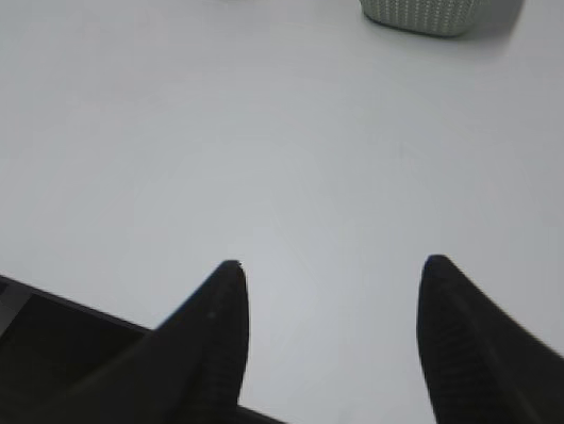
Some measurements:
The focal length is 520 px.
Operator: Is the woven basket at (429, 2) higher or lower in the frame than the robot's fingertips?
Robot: higher
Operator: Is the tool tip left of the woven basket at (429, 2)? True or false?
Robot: true
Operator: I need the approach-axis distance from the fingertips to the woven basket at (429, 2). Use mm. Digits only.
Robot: 419
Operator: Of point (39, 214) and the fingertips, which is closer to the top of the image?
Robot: point (39, 214)
